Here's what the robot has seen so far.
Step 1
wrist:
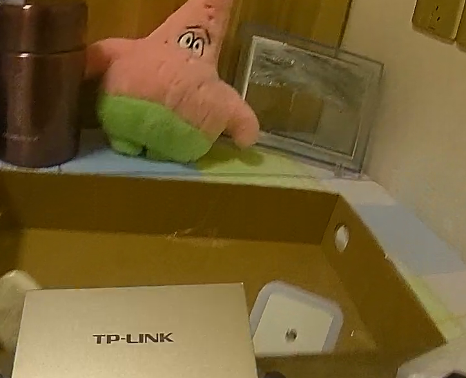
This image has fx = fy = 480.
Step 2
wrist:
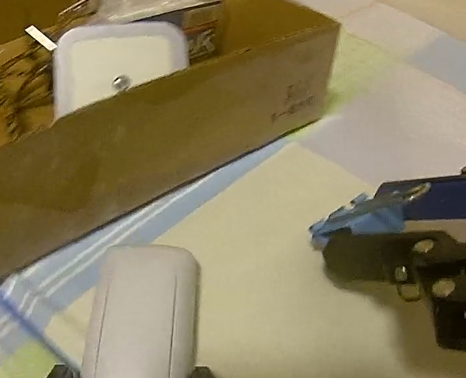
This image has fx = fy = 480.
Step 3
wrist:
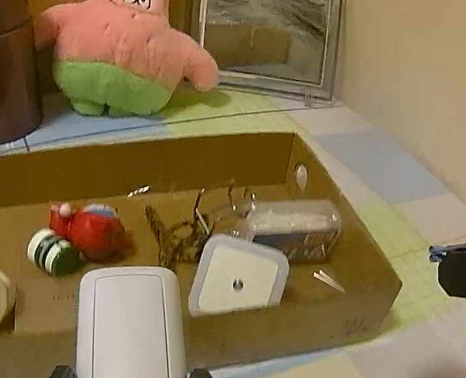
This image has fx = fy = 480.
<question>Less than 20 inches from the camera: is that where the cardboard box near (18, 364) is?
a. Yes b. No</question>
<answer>a</answer>
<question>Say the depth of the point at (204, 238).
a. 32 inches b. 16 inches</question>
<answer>b</answer>
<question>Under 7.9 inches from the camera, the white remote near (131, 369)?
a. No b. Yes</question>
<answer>b</answer>
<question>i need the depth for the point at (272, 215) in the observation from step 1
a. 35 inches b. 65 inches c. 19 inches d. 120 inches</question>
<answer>c</answer>
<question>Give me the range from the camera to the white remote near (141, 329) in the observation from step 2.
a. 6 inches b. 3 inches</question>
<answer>a</answer>
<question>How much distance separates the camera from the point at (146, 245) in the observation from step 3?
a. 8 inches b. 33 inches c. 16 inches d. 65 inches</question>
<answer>c</answer>
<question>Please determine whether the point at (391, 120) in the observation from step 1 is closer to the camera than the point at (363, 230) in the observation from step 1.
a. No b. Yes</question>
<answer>a</answer>
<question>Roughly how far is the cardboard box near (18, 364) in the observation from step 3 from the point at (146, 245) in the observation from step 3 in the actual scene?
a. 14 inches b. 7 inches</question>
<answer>b</answer>
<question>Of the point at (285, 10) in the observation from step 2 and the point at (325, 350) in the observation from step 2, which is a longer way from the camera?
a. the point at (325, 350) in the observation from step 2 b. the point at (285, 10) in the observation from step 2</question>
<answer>b</answer>
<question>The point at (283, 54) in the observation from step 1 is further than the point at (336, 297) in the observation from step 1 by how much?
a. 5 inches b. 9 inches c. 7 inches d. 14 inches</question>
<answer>b</answer>
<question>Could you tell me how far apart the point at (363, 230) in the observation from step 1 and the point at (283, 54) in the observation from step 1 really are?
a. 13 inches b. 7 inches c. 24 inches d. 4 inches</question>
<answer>a</answer>
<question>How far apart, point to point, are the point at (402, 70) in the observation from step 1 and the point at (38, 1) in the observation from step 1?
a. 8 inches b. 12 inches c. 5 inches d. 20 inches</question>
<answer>d</answer>
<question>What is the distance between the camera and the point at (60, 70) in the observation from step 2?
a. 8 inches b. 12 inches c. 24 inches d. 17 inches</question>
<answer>a</answer>
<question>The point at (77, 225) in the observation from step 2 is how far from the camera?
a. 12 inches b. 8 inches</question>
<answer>b</answer>
